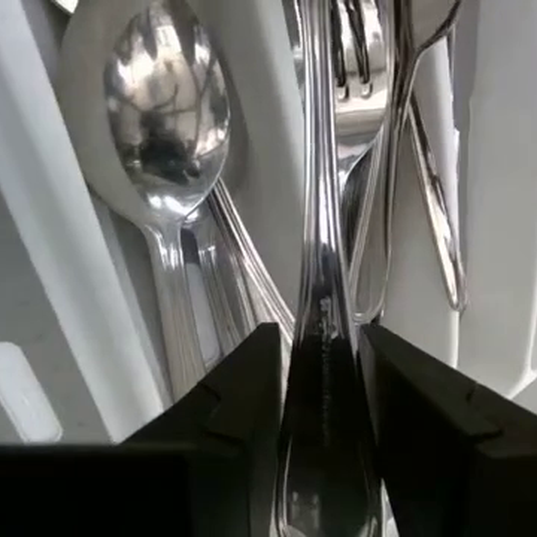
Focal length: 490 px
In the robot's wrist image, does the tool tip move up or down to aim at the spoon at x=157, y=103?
up
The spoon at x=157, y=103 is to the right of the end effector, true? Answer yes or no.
no
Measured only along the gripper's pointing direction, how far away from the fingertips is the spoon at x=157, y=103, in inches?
approximately 1.1 inches
